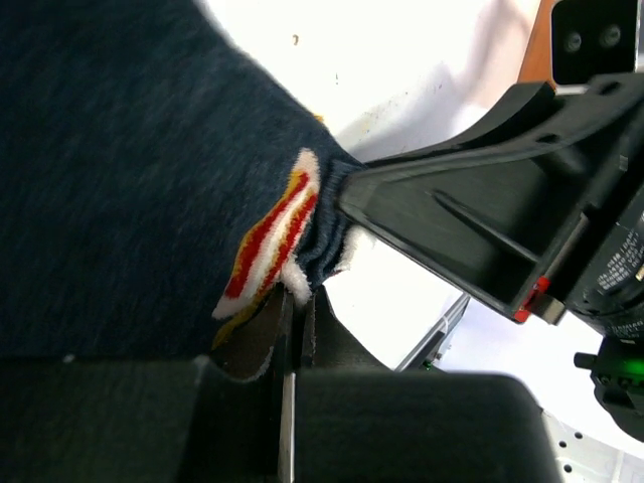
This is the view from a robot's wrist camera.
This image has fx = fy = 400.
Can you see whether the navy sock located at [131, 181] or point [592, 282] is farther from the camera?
point [592, 282]
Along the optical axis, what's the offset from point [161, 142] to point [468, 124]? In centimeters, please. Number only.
19.1
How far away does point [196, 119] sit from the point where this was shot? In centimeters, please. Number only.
9.0
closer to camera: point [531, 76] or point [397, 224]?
point [397, 224]
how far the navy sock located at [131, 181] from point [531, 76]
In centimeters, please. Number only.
36.1
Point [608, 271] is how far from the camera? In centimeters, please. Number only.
16.7
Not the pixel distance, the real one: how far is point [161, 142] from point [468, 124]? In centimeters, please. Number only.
24.4
